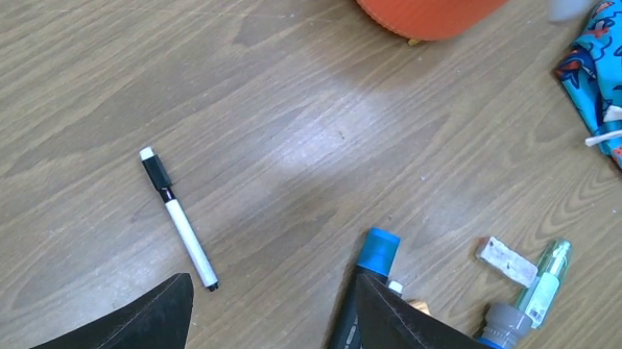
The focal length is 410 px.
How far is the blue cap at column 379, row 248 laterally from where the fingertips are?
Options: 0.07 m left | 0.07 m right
0.07 m right
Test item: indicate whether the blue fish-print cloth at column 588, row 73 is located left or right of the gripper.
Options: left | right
right
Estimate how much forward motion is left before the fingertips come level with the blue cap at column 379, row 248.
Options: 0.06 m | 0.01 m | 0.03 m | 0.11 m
0.11 m
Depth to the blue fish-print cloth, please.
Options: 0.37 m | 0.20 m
0.37 m
